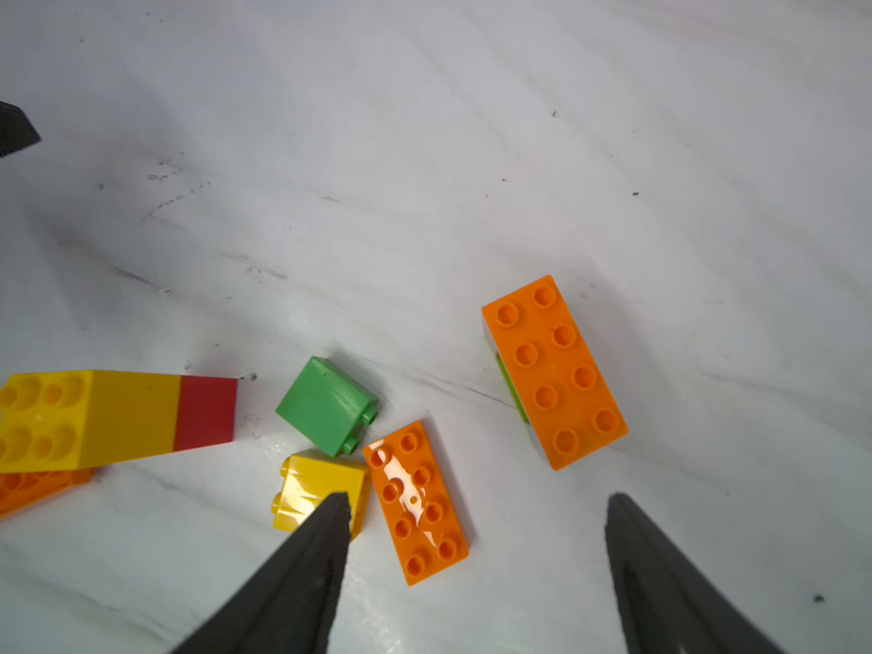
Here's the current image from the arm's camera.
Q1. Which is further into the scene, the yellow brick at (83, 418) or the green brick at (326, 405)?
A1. green brick

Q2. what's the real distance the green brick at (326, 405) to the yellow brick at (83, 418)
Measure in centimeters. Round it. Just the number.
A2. 8

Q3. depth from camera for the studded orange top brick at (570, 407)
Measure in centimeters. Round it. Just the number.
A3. 14

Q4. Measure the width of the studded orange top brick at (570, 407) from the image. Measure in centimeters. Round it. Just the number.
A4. 3

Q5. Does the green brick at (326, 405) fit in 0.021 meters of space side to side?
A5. no

